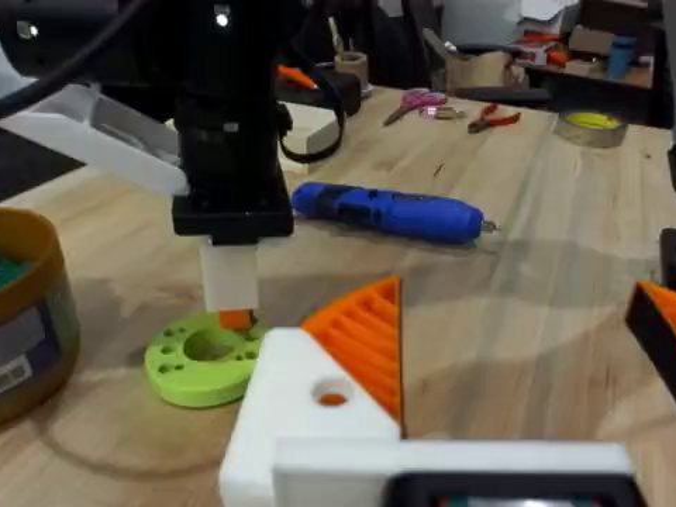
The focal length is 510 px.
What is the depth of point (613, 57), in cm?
178.7
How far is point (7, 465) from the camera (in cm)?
30.7
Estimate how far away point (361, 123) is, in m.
0.84
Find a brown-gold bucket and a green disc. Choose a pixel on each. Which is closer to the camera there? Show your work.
Brown-gold bucket: at (13, 330), depth ~ 30.3 cm
Green disc: at (200, 357), depth ~ 38.5 cm
Depths: 30.3 < 38.5
Answer: brown-gold bucket
